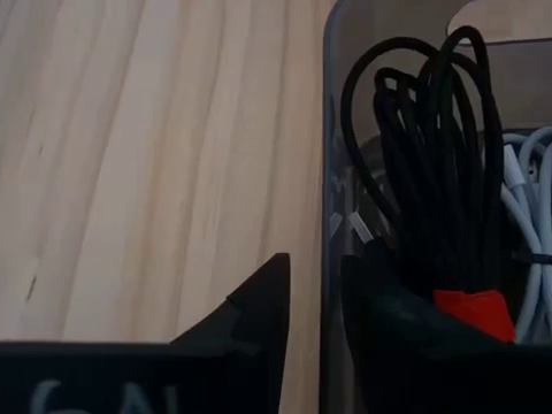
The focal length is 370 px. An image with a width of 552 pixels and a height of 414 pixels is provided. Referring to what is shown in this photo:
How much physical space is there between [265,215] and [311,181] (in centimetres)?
2.7

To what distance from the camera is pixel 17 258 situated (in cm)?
18.7

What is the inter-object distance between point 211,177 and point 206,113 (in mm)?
37

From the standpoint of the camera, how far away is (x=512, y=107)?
0.540ft

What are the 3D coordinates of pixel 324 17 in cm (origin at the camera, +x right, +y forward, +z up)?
(2.7, 20.3, 10.3)

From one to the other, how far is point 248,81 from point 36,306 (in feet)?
0.50

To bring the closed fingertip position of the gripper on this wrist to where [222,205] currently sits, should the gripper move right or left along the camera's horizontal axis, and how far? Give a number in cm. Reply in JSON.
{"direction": "left", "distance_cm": 3.9}

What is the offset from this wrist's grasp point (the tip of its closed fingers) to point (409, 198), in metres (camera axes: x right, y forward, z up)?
(0.030, 0.011, 0.023)

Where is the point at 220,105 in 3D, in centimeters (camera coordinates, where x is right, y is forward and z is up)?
(-2.9, 19.6, 5.3)

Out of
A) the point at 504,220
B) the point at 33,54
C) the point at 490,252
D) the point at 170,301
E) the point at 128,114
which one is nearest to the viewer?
the point at 490,252

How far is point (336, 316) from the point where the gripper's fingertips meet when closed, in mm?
49

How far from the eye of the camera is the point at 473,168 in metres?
0.12

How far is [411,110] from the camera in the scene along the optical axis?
0.12 meters

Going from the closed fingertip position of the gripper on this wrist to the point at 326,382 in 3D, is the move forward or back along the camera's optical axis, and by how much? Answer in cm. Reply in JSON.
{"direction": "forward", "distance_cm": 3.5}

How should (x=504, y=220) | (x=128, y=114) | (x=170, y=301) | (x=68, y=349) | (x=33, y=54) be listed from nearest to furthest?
(x=68, y=349), (x=504, y=220), (x=170, y=301), (x=128, y=114), (x=33, y=54)

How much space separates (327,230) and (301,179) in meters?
0.03

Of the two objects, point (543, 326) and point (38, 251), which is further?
point (38, 251)

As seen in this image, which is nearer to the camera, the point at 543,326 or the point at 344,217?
the point at 543,326

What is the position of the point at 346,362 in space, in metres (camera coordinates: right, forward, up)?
(0.028, 0.143, -0.061)

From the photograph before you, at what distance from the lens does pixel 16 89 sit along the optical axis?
0.736 feet

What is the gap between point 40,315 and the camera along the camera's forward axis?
17.5cm

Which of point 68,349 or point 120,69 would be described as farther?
point 120,69

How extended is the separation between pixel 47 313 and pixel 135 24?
0.17 m

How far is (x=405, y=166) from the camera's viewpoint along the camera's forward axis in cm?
12.1

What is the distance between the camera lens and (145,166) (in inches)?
7.55

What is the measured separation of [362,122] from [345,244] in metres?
0.06

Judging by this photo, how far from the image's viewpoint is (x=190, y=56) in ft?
0.69
